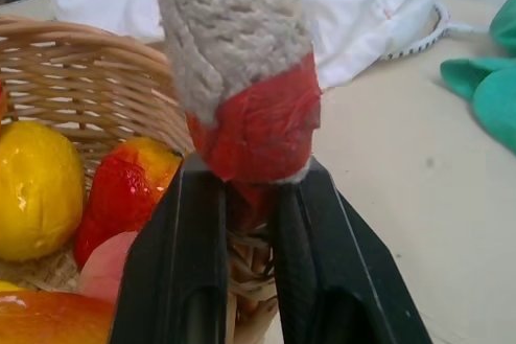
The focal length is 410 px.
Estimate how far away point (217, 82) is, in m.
0.061
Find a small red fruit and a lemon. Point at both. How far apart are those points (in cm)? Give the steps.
Small red fruit: pixel (120, 191), depth ≈ 19.8 cm
Lemon: pixel (27, 188), depth ≈ 19.4 cm
Gap in the image plane ≈ 4.3 cm
Depth gap = 19.8 − 19.4 = 0.4 cm
Distance = √(gap in the image plane² + depth gap²) = √(4.3² + 0.4²) = 4.3 cm
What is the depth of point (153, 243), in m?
0.063
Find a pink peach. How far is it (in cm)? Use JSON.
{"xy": [107, 269], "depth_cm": 15.1}
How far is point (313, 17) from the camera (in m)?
0.379
